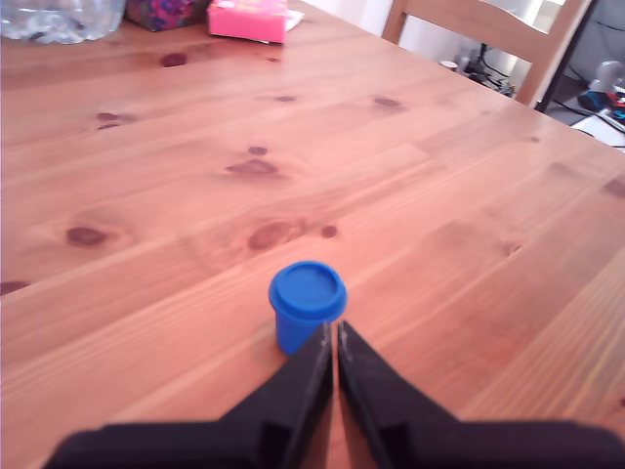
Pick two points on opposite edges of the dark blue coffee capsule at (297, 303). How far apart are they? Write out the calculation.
Actual span ≈ 3.7 cm
Edge pixels: (275, 322), (336, 271)
Span in pixels = √((336 − 275)² + (322 − 271)²) = 80 px
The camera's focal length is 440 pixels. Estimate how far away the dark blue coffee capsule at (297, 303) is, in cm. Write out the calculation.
Distance = focal length × actual span / span in pixels = 440 × 3.7 / 80 = 20.4 cm
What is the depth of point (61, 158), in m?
0.321
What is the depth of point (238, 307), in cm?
24.1
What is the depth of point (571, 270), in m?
0.304
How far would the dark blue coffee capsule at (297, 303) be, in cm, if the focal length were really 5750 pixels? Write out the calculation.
Distance = focal length × actual span / span in pixels = 5750 × 3.7 / 80 = 265.9 cm
